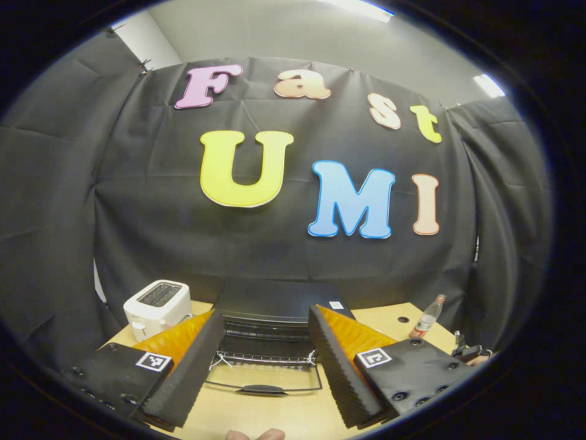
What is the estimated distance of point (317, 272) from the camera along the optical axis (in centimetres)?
72.3

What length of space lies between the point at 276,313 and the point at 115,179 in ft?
2.750

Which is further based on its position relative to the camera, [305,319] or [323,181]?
[323,181]

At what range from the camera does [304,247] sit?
0.705 metres

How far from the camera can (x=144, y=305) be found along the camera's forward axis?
349 mm

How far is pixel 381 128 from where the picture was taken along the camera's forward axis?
0.706m

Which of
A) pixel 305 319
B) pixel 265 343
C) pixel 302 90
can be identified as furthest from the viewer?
pixel 302 90

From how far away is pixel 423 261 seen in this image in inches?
31.57

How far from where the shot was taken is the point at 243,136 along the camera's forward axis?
2.123 ft

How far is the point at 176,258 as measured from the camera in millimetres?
629

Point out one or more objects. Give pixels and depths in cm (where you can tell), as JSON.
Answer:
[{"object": "red label", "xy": [425, 319]}, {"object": "wire rack", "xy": [263, 361]}, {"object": "black electric oven", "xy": [276, 311], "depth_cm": 40.6}, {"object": "white two-slot toaster", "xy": [157, 305], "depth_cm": 37.0}]

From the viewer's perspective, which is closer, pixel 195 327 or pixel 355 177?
pixel 195 327

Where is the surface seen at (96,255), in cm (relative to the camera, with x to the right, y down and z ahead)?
(-87.9, 18.4, 53.1)

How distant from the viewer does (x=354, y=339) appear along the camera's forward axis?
87mm

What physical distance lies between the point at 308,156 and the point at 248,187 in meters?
0.253

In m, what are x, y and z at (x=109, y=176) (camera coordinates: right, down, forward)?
(-0.761, -0.222, 0.532)

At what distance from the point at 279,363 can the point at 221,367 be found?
0.153m

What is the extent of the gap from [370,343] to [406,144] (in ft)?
3.097
